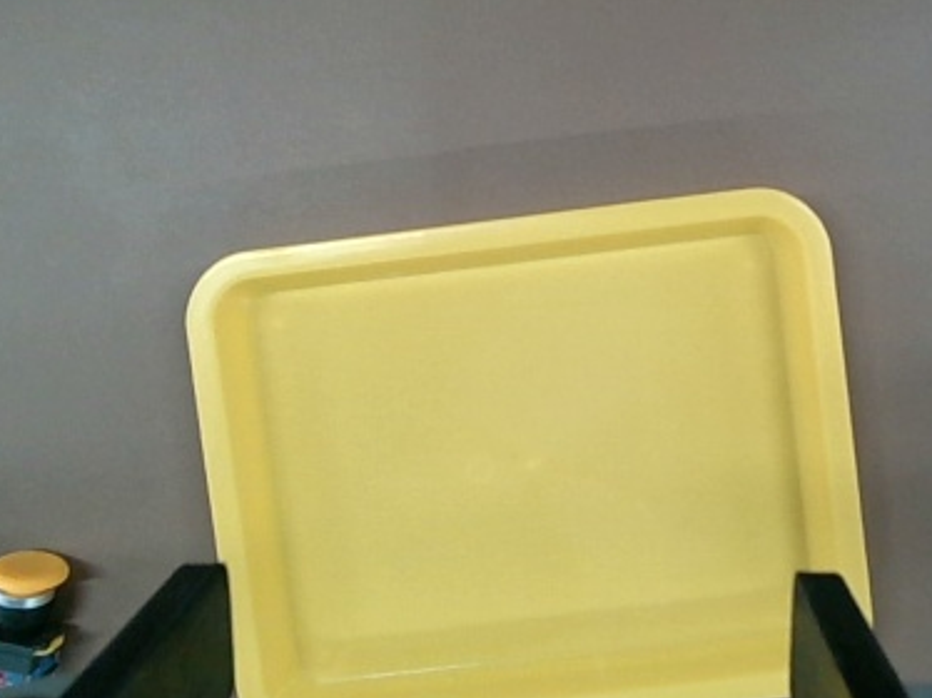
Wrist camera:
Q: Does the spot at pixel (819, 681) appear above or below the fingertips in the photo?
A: In the photo, the spot at pixel (819, 681) is below the fingertips.
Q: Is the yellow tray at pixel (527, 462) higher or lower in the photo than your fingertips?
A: The yellow tray at pixel (527, 462) is higher in the photo.
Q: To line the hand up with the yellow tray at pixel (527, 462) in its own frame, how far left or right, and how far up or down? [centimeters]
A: It's 1.8 centimeters to the left and 9.9 centimeters down.
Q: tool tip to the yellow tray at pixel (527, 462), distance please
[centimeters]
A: 36.2 centimeters in a straight line.
